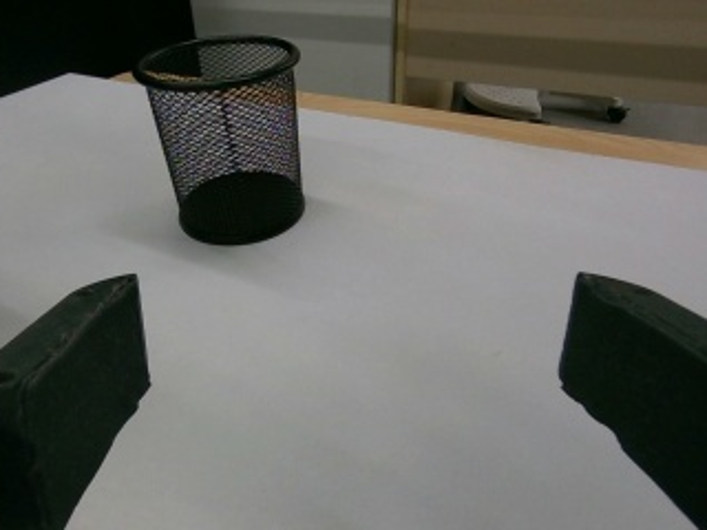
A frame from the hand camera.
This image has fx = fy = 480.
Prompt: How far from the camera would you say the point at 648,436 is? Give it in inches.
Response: Depth: 3.2 inches.

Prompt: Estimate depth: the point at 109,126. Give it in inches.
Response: Looks like 17.4 inches.

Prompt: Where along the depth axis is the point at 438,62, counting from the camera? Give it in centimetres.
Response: Close to 143.6 centimetres.

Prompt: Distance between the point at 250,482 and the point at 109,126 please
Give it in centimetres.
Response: About 39.7 centimetres apart.

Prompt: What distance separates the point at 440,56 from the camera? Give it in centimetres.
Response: The depth is 142.2 centimetres.

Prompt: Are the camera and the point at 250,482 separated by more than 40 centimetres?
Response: No

